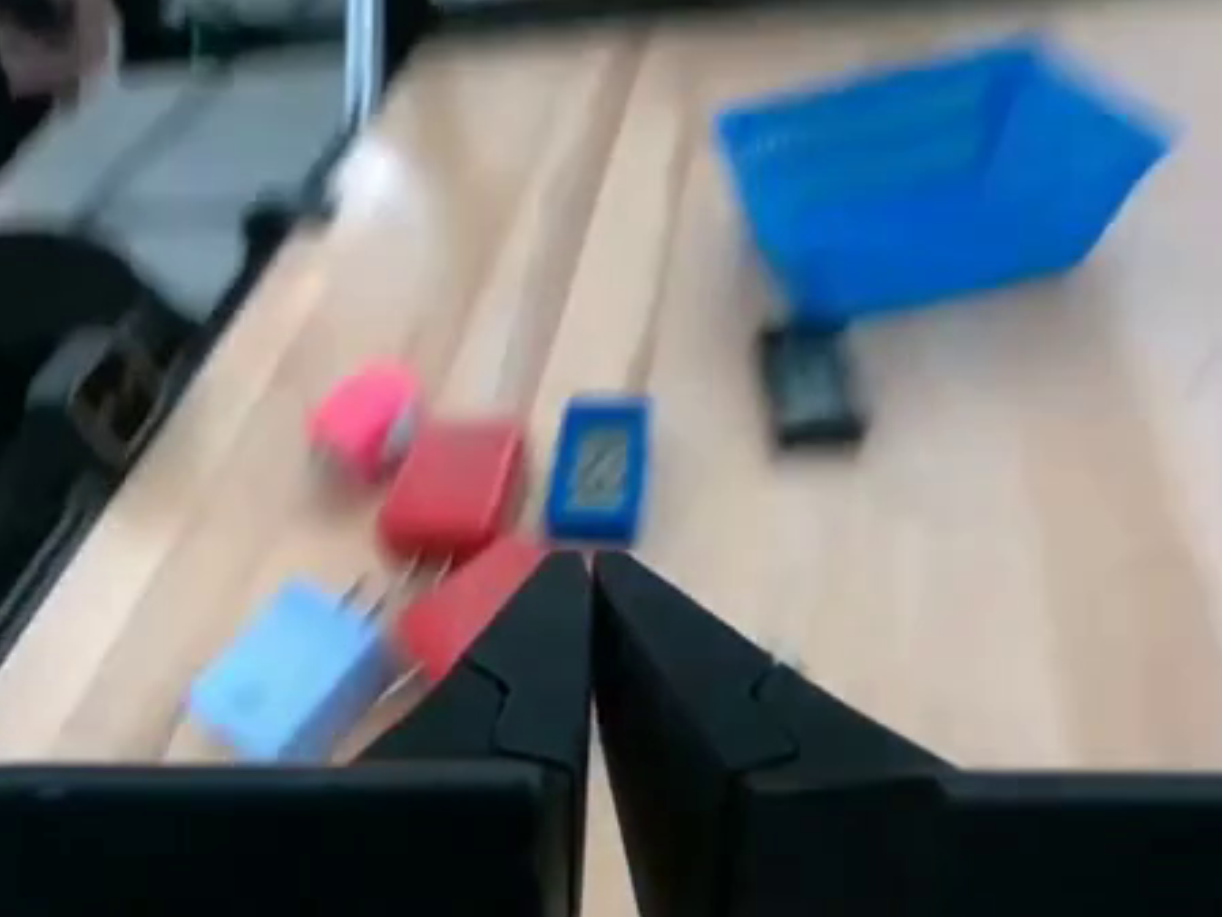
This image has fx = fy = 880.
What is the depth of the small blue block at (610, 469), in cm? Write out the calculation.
Real size ≈ 3.4 cm
Edge pixels: (557, 463), (646, 474)
Size in pixels = √((646 − 557)² + (474 − 463)²) = 90 px
Depth = focal length × real size ÷ size in pixels = 880 × 3.4 ÷ 90 = 33.2 cm
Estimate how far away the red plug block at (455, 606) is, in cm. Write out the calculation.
Real size ≈ 5.4 cm
Edge pixels: (411, 660), (514, 536)
Size in pixels = √((514 − 411)² + (660 − 536)²) = 161 px
Depth = focal length × real size ÷ size in pixels = 880 × 5.4 ÷ 161 = 29.5 cm
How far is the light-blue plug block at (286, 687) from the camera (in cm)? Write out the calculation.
Real size ≈ 5.7 cm
Edge pixels: (234, 748), (356, 609)
Size in pixels = √((356 − 234)² + (748 − 609)²) = 185 px
Depth = focal length × real size ÷ size in pixels = 880 × 5.7 ÷ 185 = 27.1 cm
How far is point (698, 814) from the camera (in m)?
0.064
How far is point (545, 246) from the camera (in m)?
0.471
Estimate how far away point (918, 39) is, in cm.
54.0
